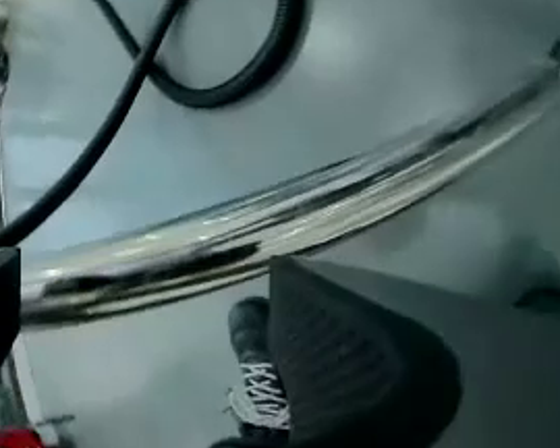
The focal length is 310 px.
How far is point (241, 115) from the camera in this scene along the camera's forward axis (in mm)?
546

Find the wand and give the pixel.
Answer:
[351, 179]

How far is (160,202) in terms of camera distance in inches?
27.89

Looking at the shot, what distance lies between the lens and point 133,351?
2.825 ft

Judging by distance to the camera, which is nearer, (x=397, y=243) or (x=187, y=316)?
(x=397, y=243)

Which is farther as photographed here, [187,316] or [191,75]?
[187,316]

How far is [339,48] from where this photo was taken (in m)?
0.431

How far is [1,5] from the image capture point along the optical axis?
214.9cm

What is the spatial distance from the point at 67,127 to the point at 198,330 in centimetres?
98.8

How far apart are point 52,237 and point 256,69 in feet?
3.917

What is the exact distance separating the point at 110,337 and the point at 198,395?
0.396 metres

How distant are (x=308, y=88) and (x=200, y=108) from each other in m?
0.228

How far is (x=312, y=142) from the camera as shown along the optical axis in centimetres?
48.6

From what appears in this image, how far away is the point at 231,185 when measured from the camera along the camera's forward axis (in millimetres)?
585

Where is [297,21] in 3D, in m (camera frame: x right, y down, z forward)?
(0.051, -0.307, 0.450)

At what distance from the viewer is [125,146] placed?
2.527 feet

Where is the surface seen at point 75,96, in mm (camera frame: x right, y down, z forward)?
(-793, -479, 995)
